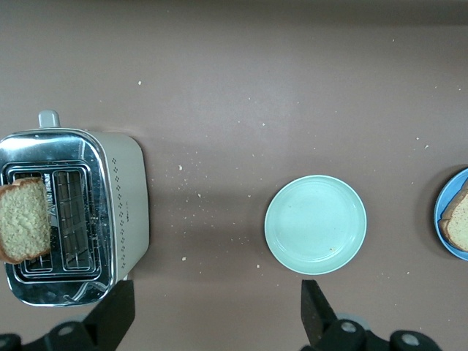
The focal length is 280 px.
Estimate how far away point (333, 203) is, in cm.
55.8
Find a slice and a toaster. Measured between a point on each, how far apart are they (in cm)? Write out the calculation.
Slice: at (25, 228), depth ≈ 36.5 cm
Toaster: at (91, 171), depth ≈ 37.2 cm
Difference across the image ≈ 11.2 cm
Depth difference = 37.2 - 36.5 = 0.7 cm
Straight-line distance = sqrt(difference across the image^2 + depth difference^2) = sqrt(11.2^2 + 0.7^2) = 11.2 cm
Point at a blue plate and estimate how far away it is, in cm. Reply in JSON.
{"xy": [455, 183], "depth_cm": 54.9}
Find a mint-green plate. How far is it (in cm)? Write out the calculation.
Location: (316, 221)
Opposite edges: (265, 224), (365, 224)
Apparent size = 365 - 265 = 100 px
Physical size ≈ 19.8 cm
Depth = focal length * physical size / apparent size = 280 * 19.8 / 100 = 55.4 cm
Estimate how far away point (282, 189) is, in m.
0.543
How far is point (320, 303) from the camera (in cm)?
12.2
